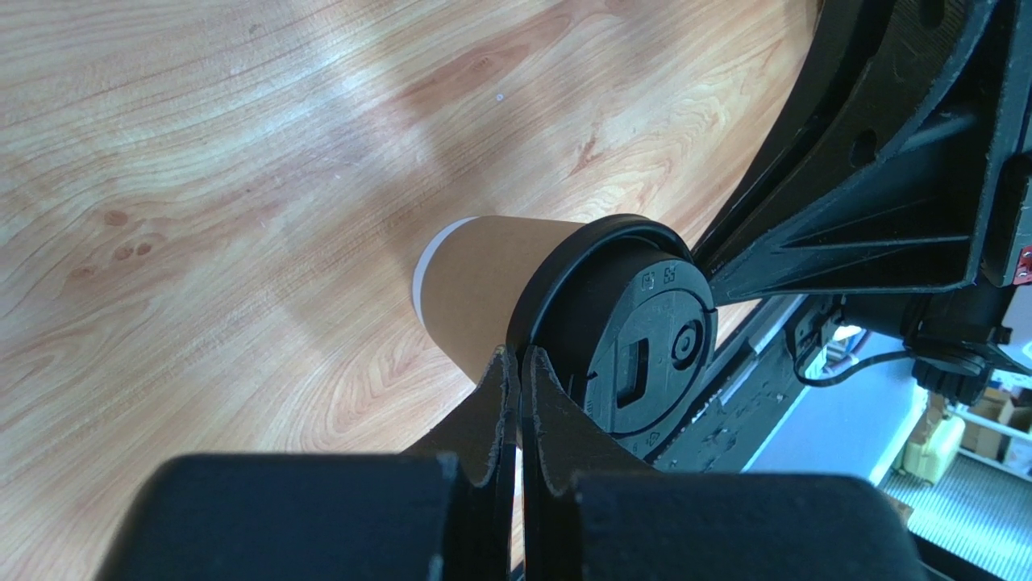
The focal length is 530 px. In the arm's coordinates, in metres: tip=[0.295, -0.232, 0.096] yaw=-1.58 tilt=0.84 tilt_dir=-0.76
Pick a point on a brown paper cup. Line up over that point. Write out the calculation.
Brown paper cup: pixel (481, 259)
Spot straight below the gripper: (461, 329)
Error right in the image ≈ 0.015 m
Error up in the image ≈ 0.019 m
Image right, in the arm's axes = (cos(yaw), sin(yaw)) = (cos(-1.58), sin(-1.58)) = (-0.009, -1.000)
Image up, in the arm's axes = (-sin(yaw), cos(yaw)) = (1.000, -0.009)
Move = error right × image right + error up × image up = 0.015 × (-0.009, -1.000) + 0.019 × (1.000, -0.009) = (0.019, -0.015) m
New position = tip + move = (0.295, -0.232) + (0.019, -0.015) = (0.314, -0.247) m
Length of the move = √(0.019² + (-0.015)²) = 0.024 m
Already lined up (within 0.02 m)? 0.024 ≥ 0.02, so no
